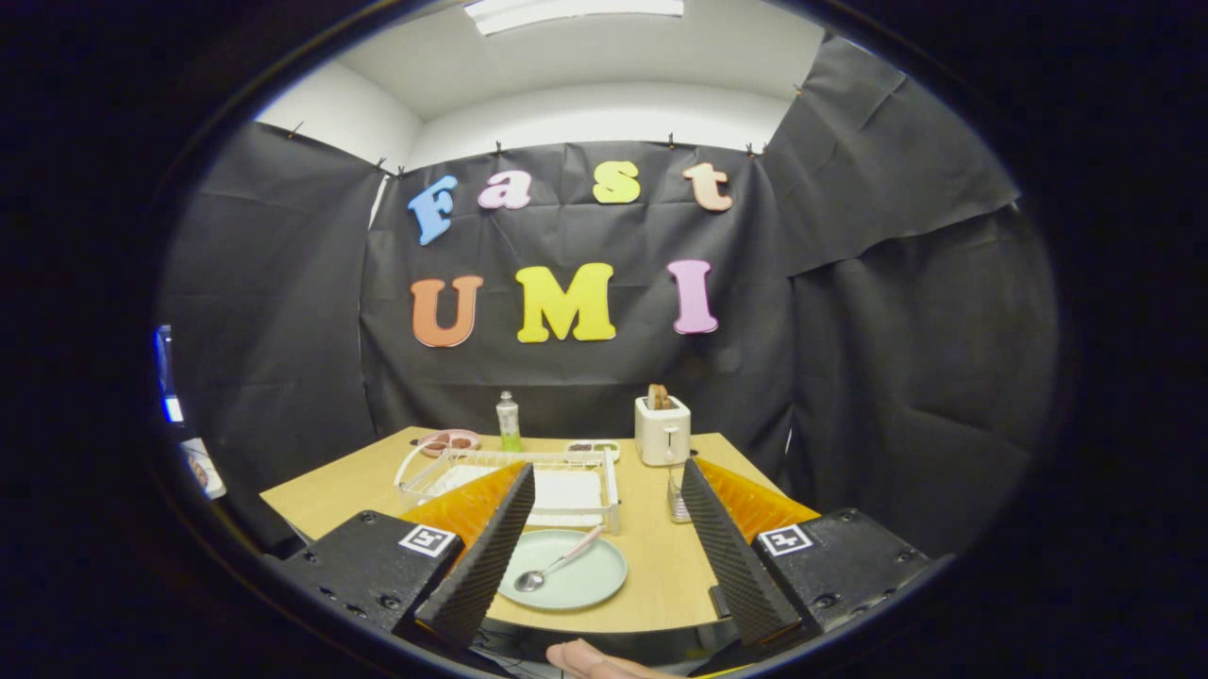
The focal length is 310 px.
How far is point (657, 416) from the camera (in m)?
0.729
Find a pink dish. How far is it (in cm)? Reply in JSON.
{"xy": [449, 440], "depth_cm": 82.4}
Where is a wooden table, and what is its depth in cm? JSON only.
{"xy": [661, 566], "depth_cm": 32.8}
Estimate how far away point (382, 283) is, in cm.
100.0
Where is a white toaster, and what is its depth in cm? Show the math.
Location: (662, 429)
Opposite edges: (635, 430), (690, 430)
Span in pixels = 690 - 635 = 55 px
Physical span ≈ 14.0 cm
Distance = focal length · physical span / span in pixels = 310 · 14.0 / 55 = 78.9 cm
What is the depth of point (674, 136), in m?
1.036
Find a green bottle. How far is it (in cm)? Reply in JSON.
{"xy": [509, 422], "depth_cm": 80.3}
